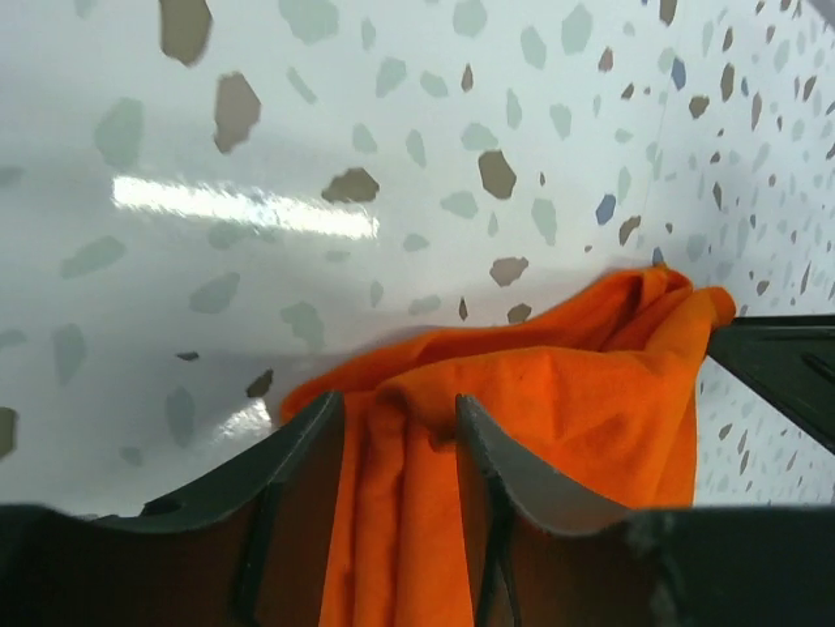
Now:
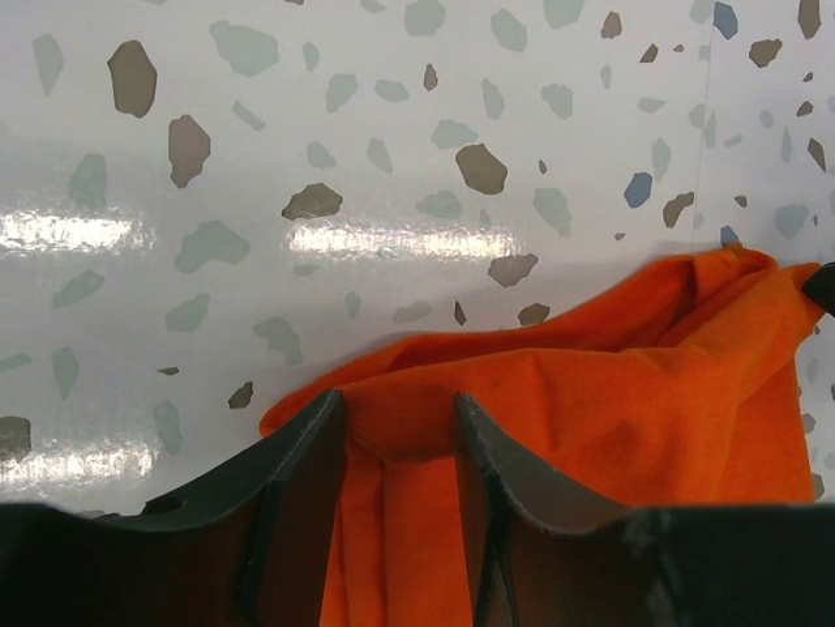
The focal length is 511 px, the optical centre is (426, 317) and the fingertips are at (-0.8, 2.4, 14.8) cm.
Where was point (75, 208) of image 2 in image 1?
[101, 161]
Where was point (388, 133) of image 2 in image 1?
[426, 127]
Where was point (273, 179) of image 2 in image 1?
[317, 157]
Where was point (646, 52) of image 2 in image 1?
[626, 90]
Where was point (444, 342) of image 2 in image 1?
[453, 336]
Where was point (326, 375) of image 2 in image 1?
[345, 364]
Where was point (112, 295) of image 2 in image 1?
[134, 267]
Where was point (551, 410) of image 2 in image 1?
[559, 403]
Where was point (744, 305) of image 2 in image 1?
[685, 317]
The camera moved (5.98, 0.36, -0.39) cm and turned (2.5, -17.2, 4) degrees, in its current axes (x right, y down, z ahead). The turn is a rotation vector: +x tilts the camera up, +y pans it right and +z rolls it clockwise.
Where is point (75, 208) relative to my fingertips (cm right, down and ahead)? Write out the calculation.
Same point in image 1: (101, 161)
Lens distortion: small
With the camera's turn undone = (101, 161) rotated by (-2.5, 17.2, -4) degrees = (281, 218)
Shift in x = 281 - 75 = 206 px
Pixels from centre = 281 - 426 = -145 px
Depth = (focal length * move right - pixels from centre * move ahead) / shift = (511 * 5.98 - (-145) * (-0.39)) / 206 = (3055.78 - 56.55) / 206 = 2999.23 / 206 = 14.6 cm
Right of the camera: about -10.2 cm
Down from the camera: about -3.2 cm
From the fingertips = (right, down, depth) - fingertips = (-10.2, -3.2, 14.6) - (-0.8, 2.4, 14.8) = (-9.4, -5.6, -0.2) cm
Between the fingers? no
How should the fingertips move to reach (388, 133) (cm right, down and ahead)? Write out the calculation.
Same point in image 1: (426, 127)
Lens distortion: small
With the camera's turn undone = (426, 127) rotated by (-2.5, 17.2, -4) degrees = (570, 140)
Shift in x = 570 - 388 = 182 px
Pixels from centre = 570 - 426 = 144 px
Depth = (focal length * move right - pixels from centre * move ahead) / shift = (511 * 5.98 - 144 * (-0.39)) / 182 = (3055.78 - (-56.16)) / 182 = 3111.94 / 182 = 17.1 cm
Right of the camera = (x - centre x) * depth / focal length = (388 - 426) * 17.1 / 511 = -1.3 cm
Down from the camera = (y - centre y) * depth / focal length = (133 - 317) * 17.1 / 511 = -6.2 cm
From the fingertips = (right, down, depth) - fingertips = (-1.3, -6.2, 17.1) - (-0.8, 2.4, 14.8) = (-0.5, -8.6, 2.3) cm
Between the fingers? no
